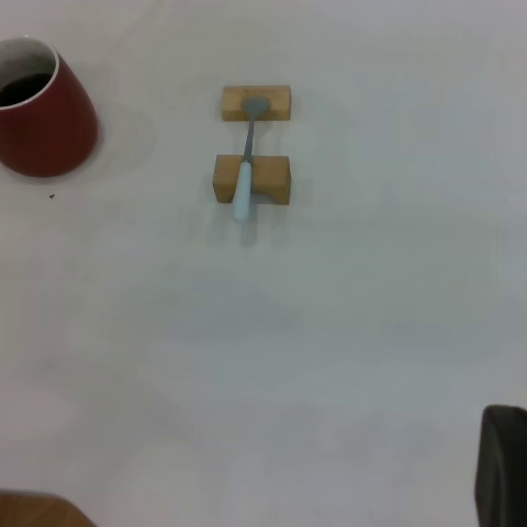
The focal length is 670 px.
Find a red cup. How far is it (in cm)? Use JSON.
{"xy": [33, 110], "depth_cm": 52.0}
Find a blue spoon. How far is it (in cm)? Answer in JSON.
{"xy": [246, 166], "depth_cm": 53.2}
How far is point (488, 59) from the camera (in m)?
0.621
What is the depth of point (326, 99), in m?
0.609
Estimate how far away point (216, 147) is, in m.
0.589
